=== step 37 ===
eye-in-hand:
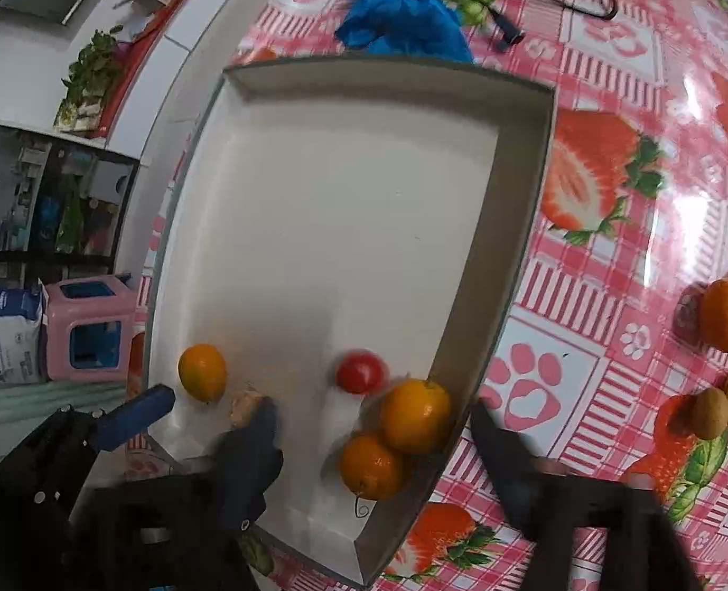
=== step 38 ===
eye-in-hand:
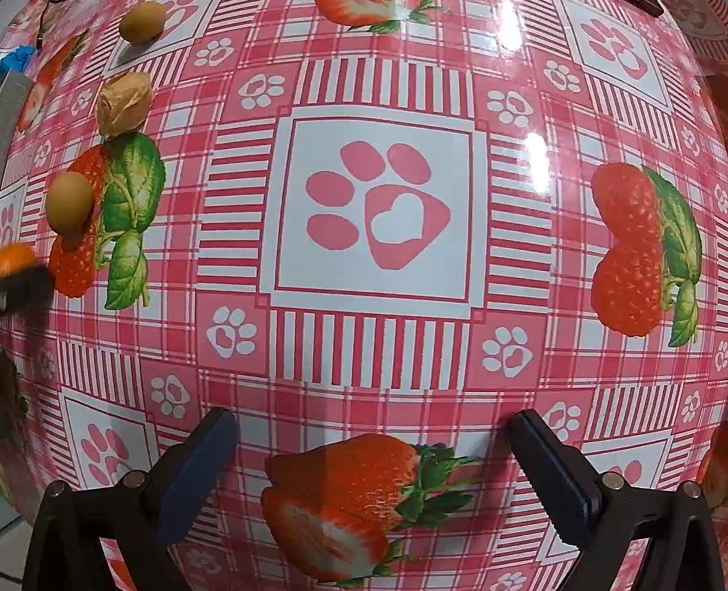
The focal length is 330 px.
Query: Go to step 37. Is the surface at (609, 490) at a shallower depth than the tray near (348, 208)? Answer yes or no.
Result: yes
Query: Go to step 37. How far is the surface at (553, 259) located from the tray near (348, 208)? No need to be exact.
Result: 11 centimetres
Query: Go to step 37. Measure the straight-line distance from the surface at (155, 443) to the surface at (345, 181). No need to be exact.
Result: 25 centimetres
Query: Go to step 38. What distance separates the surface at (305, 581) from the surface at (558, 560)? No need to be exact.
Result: 13 centimetres
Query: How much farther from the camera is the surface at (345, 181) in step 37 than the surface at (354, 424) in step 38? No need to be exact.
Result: 7 centimetres
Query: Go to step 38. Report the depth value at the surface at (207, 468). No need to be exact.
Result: 8 centimetres
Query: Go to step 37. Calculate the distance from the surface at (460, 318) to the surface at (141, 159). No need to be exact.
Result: 152 centimetres
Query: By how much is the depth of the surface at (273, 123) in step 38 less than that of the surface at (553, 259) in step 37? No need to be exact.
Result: 4 centimetres
